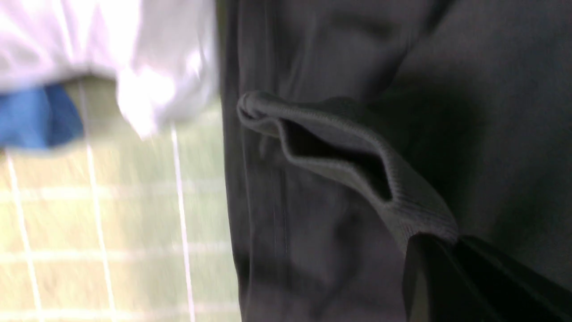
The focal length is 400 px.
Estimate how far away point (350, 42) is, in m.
0.210
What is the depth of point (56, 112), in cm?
19.9
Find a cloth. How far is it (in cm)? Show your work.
Location: (40, 121)
Endpoints: (33, 88), (43, 149)
Size in the image = √((43 − 33)² + (149 − 88)²) = 62 px
Physical size ≈ 2.9 cm
Depth = focal length × physical size / size in the image = 400 × 2.9 / 62 = 18.7 cm
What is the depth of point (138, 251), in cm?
23.8
